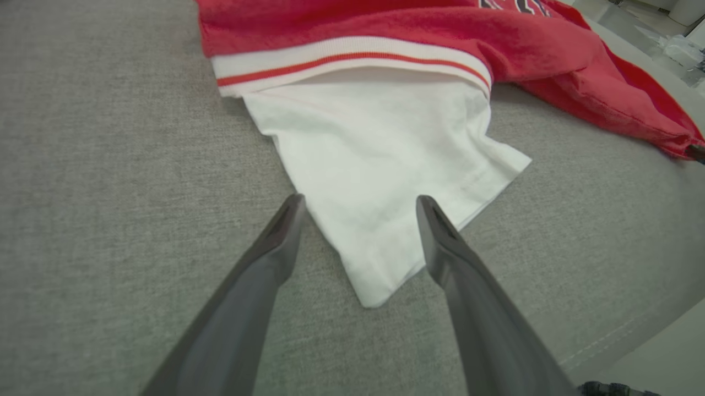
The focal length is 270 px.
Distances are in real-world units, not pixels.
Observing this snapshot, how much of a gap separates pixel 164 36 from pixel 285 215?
0.493 ft

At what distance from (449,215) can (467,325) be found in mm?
77

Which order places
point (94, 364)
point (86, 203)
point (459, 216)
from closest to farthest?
point (94, 364) < point (86, 203) < point (459, 216)

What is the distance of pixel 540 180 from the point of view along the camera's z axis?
0.540 feet

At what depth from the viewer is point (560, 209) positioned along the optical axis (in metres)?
0.158

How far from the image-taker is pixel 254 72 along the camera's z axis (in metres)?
0.133

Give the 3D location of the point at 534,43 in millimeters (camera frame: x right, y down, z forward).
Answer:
(110, -88, 160)

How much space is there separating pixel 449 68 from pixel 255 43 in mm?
100

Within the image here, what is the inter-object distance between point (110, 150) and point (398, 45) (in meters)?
0.144

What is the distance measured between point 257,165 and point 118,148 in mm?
60

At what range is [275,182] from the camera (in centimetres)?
12.3

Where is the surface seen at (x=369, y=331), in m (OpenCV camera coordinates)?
(0.007, 0.056, 0.105)

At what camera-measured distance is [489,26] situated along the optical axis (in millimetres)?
153

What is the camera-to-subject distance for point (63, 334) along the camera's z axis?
8.3 cm

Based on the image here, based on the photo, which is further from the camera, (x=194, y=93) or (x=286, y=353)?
(x=194, y=93)

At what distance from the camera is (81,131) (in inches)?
4.54

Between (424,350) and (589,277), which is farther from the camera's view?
(589,277)

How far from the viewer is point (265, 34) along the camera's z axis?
0.135 m

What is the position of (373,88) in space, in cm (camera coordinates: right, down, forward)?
(1.1, -5.4, 14.6)

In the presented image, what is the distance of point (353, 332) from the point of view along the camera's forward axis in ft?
0.341

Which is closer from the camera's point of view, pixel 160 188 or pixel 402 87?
pixel 160 188

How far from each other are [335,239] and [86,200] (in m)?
0.100

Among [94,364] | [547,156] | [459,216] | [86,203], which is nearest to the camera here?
[94,364]
